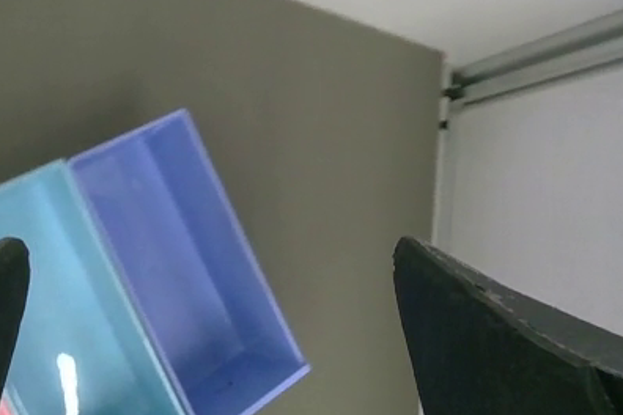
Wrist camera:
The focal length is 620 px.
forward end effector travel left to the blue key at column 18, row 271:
Not in frame
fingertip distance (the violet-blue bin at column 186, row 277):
26.5 centimetres
